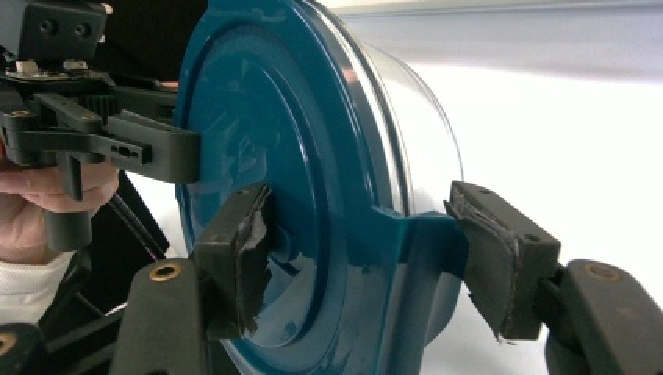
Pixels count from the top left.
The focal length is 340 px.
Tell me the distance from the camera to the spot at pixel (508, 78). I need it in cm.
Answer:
20.7 cm
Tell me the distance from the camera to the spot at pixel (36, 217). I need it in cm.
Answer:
24.3 cm
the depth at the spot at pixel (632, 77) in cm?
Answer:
16.7 cm
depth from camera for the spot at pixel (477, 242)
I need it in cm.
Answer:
8.0 cm
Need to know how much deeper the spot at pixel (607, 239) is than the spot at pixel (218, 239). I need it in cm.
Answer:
7.6 cm
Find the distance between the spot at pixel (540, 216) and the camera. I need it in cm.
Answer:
16.4 cm
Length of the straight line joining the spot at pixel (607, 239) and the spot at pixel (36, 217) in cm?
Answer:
34.5 cm
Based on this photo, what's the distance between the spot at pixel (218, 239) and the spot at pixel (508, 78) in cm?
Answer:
20.7 cm
